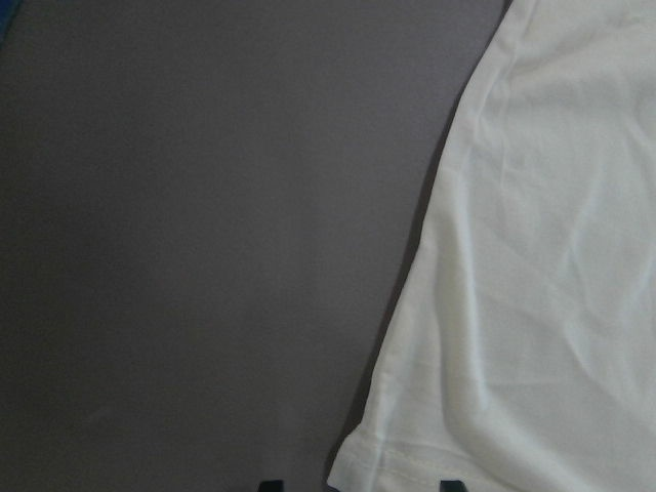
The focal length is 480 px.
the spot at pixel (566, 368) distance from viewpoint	0.189 metres
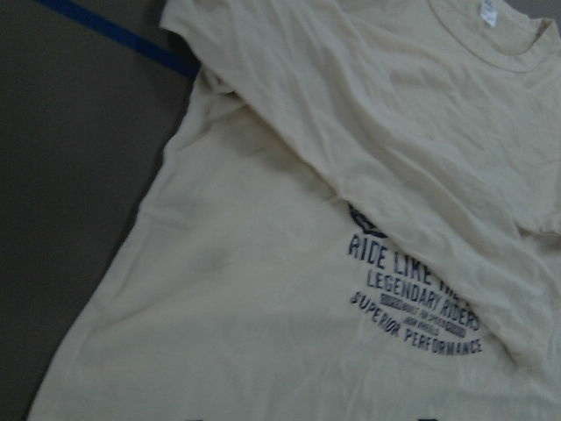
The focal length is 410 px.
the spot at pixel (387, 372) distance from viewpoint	0.271 metres
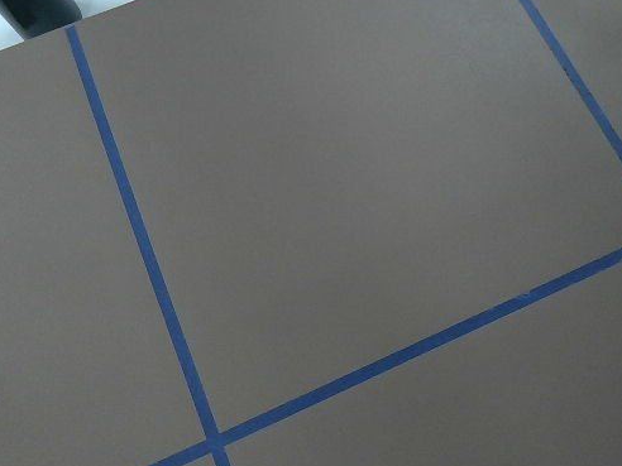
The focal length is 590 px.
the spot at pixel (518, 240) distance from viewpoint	0.471 metres
